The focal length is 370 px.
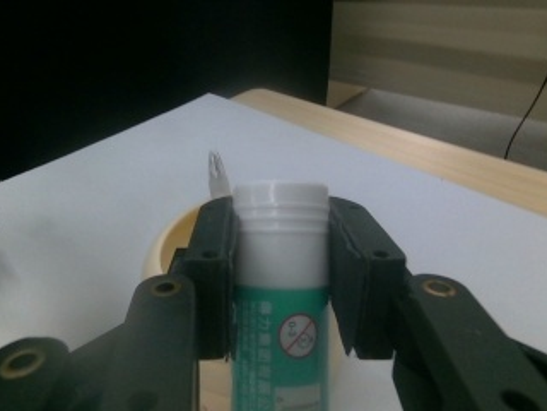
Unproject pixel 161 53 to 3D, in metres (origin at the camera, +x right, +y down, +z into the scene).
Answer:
(-0.273, -0.369, 0.884)

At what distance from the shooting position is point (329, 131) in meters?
0.513

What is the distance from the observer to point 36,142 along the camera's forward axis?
0.770m

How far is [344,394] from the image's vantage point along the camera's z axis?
0.711 feet

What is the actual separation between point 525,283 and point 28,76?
0.862m

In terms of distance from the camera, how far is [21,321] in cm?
27.2

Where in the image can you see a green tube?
[281,290]

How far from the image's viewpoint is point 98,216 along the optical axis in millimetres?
370

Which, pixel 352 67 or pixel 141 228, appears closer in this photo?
pixel 141 228

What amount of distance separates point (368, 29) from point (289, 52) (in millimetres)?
473

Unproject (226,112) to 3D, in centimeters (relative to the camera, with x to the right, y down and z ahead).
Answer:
(-7.0, -13.7, 54.1)

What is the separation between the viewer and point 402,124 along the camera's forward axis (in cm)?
179.0

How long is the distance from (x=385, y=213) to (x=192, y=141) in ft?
0.873

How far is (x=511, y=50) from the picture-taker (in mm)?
1209

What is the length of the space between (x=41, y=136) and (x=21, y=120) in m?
0.051

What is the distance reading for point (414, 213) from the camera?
335 mm

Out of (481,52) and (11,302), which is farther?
(481,52)

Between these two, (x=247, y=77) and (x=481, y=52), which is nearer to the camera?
(x=247, y=77)
